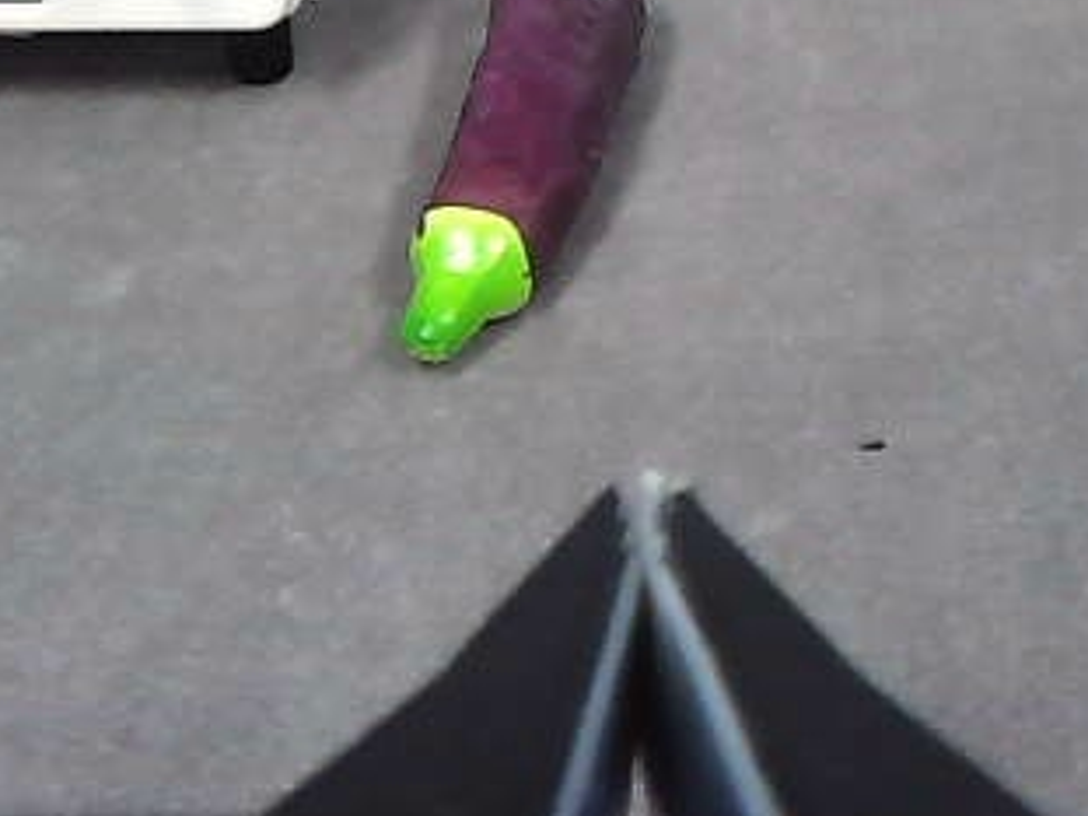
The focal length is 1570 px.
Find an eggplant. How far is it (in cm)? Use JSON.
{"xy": [547, 85], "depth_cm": 37.5}
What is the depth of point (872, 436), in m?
0.32
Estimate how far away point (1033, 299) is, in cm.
35.7
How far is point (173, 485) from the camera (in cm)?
31.2
